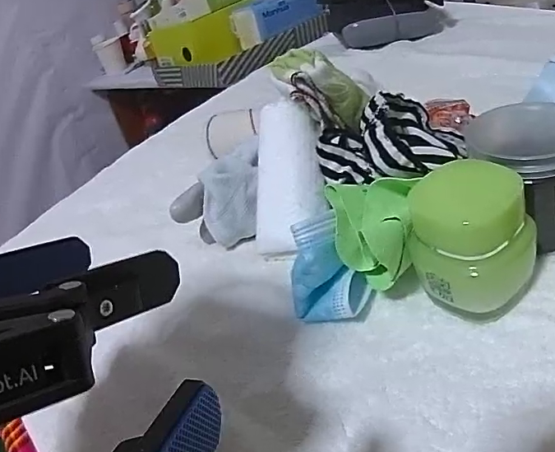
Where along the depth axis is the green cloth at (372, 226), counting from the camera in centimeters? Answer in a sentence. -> The camera is 23.4 cm from the green cloth at (372, 226).
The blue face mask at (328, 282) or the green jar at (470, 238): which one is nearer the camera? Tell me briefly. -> The green jar, by the look of it.
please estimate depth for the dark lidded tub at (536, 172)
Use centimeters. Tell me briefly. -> Estimated at 21.1 cm.
